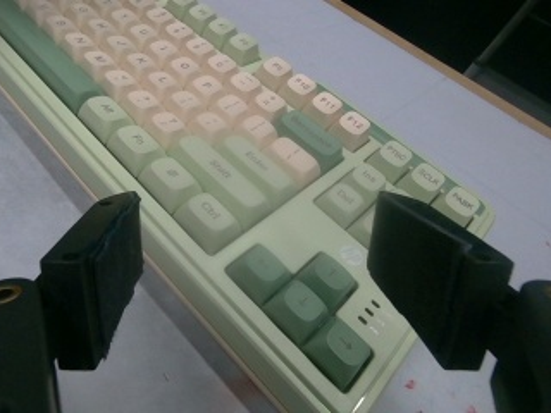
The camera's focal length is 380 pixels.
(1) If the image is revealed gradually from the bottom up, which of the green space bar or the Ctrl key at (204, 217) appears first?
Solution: The Ctrl key.
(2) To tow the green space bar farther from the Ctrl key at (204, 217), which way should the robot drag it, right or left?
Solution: Left.
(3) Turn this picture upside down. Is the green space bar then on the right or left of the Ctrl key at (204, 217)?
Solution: Right.
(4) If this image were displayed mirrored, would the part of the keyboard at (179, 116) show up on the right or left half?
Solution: Right.
